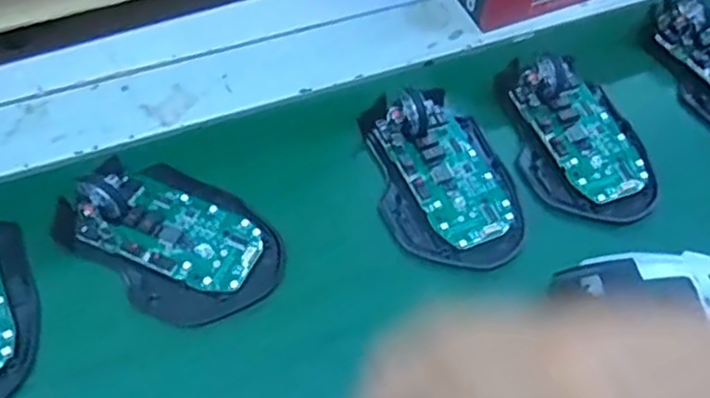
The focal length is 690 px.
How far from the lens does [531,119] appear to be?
404mm

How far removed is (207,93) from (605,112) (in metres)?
0.238

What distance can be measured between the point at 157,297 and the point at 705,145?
32.8 cm

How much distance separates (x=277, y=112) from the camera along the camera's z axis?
418 millimetres

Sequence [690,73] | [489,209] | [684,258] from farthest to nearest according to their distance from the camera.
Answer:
[690,73] → [489,209] → [684,258]

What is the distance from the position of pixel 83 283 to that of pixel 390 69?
0.219m

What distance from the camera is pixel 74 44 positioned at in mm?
433

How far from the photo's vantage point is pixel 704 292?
1.052ft

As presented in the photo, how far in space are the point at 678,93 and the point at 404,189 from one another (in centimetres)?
19.2

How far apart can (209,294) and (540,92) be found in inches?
8.73

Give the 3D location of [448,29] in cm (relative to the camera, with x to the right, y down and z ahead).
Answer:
(6.1, -11.1, 45.3)

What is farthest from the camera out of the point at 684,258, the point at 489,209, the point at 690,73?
the point at 690,73

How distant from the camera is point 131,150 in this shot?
0.387 meters

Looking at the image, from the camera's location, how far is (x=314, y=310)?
1.132 ft

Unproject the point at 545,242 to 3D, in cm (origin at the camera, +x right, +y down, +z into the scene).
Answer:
(10.1, 2.3, 36.6)

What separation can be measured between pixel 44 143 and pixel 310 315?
0.184m

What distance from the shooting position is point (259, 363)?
0.330m

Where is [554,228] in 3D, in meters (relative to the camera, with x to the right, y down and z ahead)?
(0.107, 0.016, 0.371)

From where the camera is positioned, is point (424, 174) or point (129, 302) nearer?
point (129, 302)

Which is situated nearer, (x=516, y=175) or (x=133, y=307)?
(x=133, y=307)

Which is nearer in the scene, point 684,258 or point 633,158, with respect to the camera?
point 684,258

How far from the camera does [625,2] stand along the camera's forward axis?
1.533ft

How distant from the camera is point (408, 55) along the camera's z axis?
43.9cm
